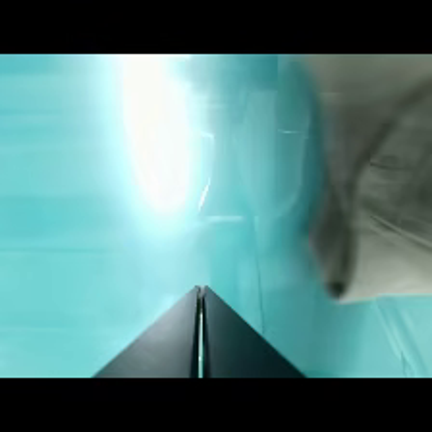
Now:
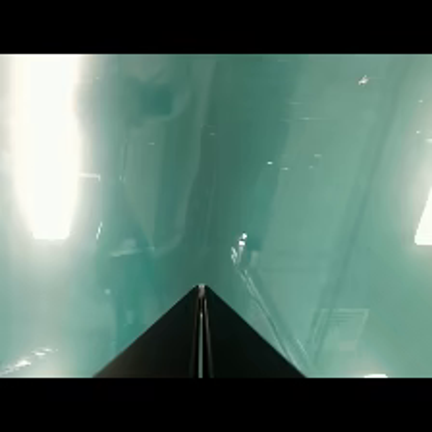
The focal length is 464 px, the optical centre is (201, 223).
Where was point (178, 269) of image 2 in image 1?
[211, 252]
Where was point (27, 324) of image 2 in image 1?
[75, 307]
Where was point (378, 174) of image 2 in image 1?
out of view
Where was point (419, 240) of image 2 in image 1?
out of view
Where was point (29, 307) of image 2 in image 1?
[73, 291]
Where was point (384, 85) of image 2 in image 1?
out of view
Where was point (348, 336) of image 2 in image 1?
[422, 323]
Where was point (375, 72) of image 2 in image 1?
out of view
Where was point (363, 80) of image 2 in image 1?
out of view
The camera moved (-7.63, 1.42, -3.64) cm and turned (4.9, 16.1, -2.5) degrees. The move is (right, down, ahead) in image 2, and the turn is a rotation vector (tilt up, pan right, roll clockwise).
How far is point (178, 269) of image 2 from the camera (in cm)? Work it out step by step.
Match in image 1: (211, 252)
Lens distortion: small
With the camera's turn undone = (211, 252) rotated by (-4.9, -16.1, 2.5) degrees = (75, 292)
Disparity in x = 75 − 178 = -103 px
Pixels from centre = 75 − 201 = -126 px
Depth = (focal length × move right − pixels from centre × move ahead) ÷ disparity = (464 × (-7.63) − (-126) × (-3.64)) ÷ (-103) = (-3540.32 − 458.64) ÷ (-103) = -3998.96 ÷ (-103) = 38.8 cm
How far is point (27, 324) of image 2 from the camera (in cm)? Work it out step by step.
Match in image 1: (75, 307)
Lens distortion: small
With the camera's turn undone = (75, 307) rotated by (-4.9, -16.1, 2.5) degrees = (-91, 353)
Disparity in x = -91 − 27 = -118 px
Pixels from centre = -91 − 201 = -292 px
Depth = (focal length × move right − pixels from centre × move ahead) ÷ disparity = (464 × (-7.63) − (-292) × (-3.64)) ÷ (-118) = (-3540.32 − 1062.88) ÷ (-118) = -4603.2 ÷ (-118) = 39.0 cm
